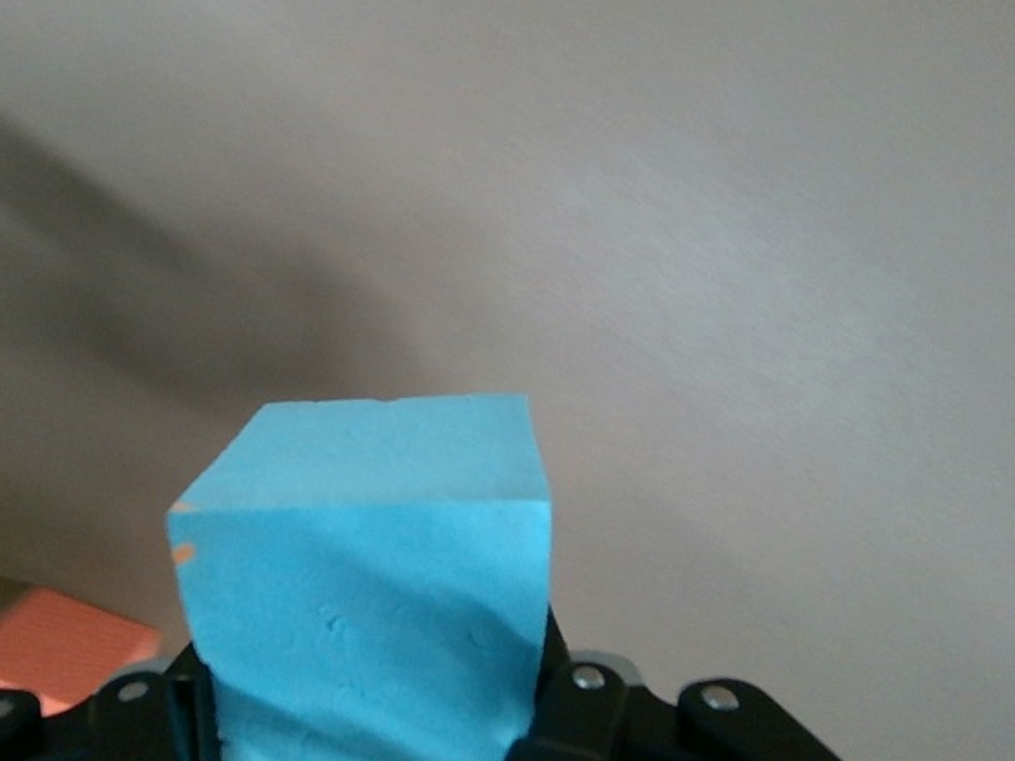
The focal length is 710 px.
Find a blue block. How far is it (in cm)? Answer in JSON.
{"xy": [360, 542], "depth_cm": 11.3}
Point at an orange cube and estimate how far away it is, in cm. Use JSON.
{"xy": [55, 646], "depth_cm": 29.5}
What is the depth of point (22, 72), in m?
0.282
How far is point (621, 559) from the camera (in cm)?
30.6
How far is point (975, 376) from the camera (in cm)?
28.4
